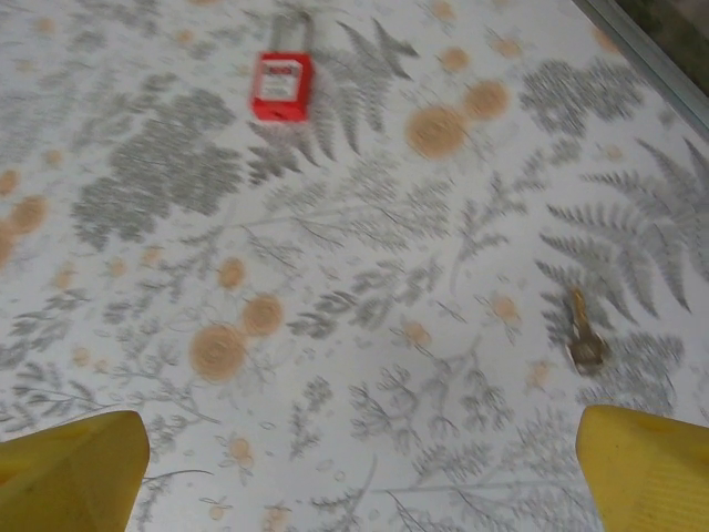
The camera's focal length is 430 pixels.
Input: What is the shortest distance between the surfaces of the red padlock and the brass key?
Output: 212mm
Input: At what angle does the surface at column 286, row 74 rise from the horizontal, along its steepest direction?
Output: 1 deg
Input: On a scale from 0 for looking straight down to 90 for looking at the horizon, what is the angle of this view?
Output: 15 deg
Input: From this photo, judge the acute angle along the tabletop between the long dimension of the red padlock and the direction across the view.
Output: 87 deg
